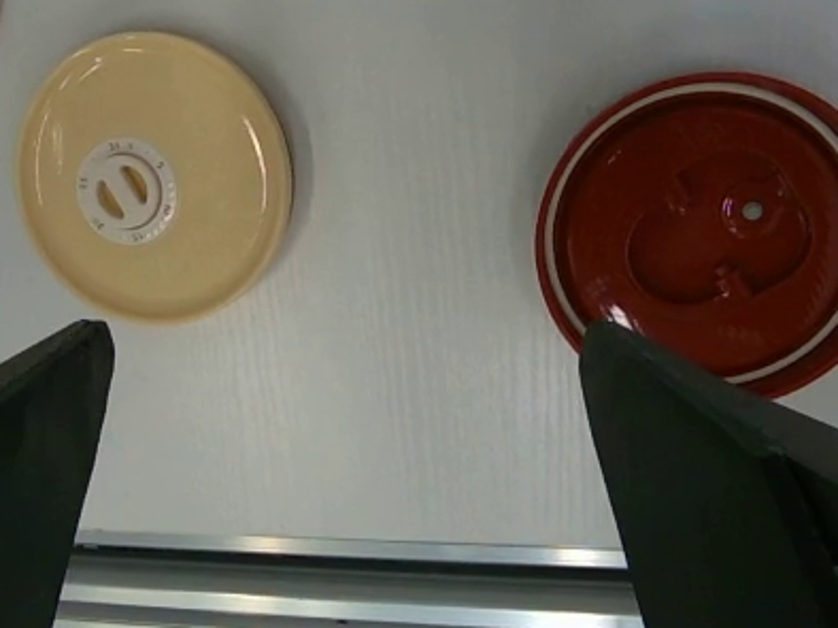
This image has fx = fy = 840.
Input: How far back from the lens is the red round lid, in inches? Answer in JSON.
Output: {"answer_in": 11.4}
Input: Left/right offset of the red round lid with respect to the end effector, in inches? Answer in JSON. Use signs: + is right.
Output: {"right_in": 5.1}
